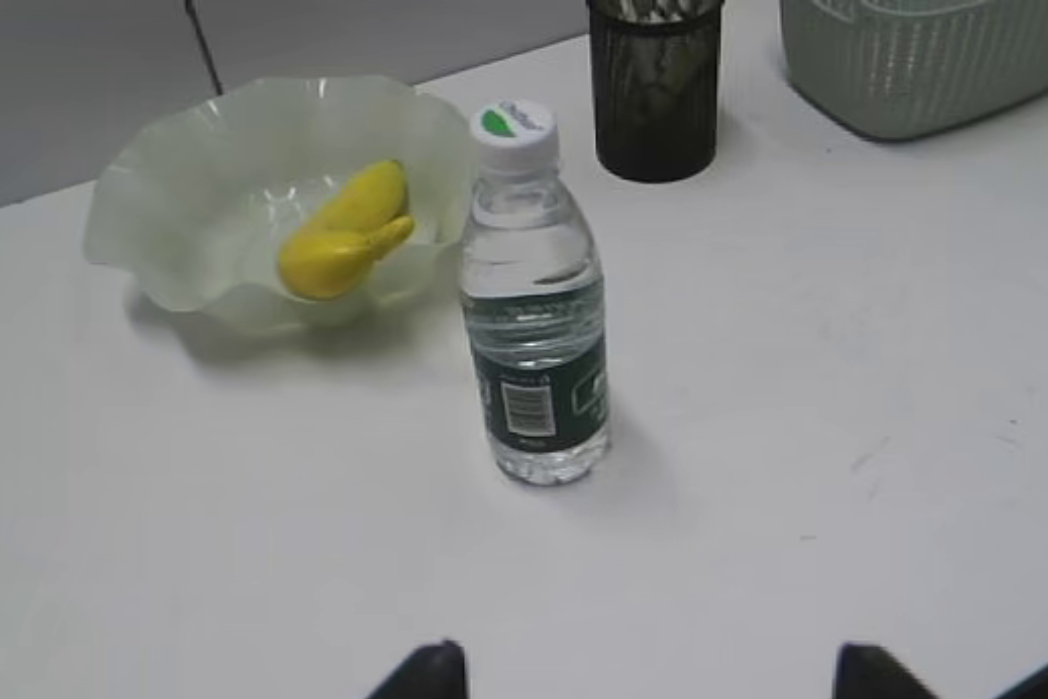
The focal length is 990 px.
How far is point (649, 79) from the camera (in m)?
0.58
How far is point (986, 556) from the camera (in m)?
0.43
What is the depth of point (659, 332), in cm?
53.1
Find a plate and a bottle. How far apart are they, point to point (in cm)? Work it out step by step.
Plate: pixel (150, 213), depth: about 55.9 cm
Bottle: pixel (538, 326), depth: about 39.0 cm
Offset across the image: about 24.5 cm
Depth offset = 55.9 - 39.0 = 16.9 cm
Straight-line distance = sqrt(offset across the image^2 + depth offset^2) = sqrt(24.5^2 + 16.9^2) = 29.8 cm
